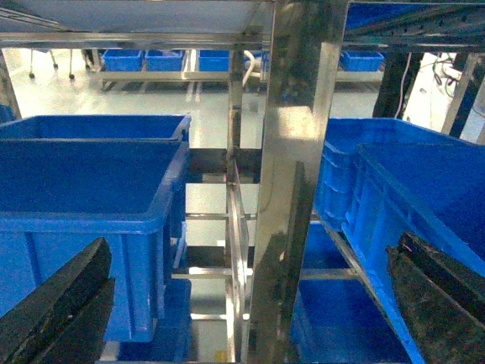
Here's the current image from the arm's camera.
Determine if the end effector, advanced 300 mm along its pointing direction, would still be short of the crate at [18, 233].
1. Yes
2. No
2

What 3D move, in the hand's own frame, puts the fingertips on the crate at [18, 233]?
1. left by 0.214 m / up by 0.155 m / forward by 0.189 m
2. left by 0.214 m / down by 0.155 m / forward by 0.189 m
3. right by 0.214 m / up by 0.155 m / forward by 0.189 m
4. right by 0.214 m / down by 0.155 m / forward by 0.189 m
2

